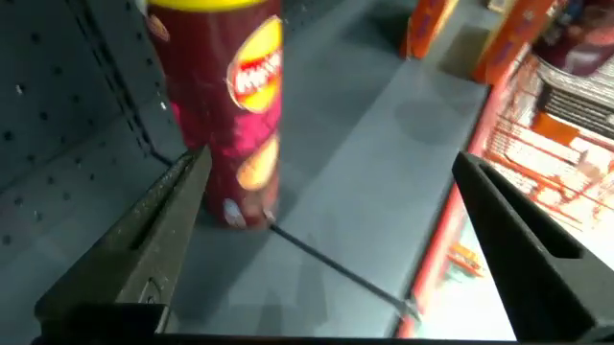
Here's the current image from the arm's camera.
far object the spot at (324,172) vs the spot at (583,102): The spot at (583,102).
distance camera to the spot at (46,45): 20.1 cm.
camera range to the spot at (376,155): 33.8 cm.
